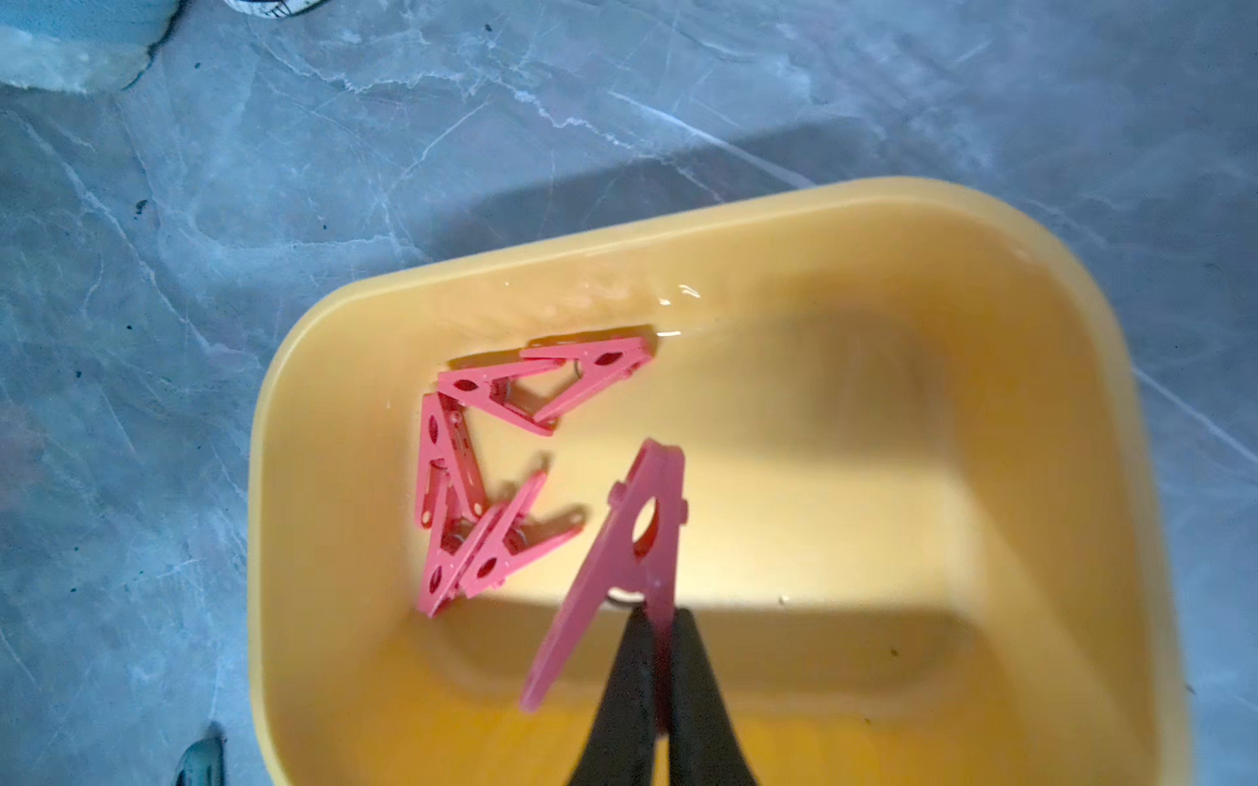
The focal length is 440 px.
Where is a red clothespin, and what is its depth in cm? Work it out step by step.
Position in the image: (447, 456)
Edges: (419, 460), (476, 460)
Size in pixels = 476 − 419 = 57 px
Actual size ≈ 2.4 cm
Depth = focal length × actual size / size in pixels = 440 × 2.4 / 57 = 18.5 cm
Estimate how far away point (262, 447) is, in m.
0.138
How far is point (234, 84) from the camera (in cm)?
25.5
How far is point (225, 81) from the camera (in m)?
0.257
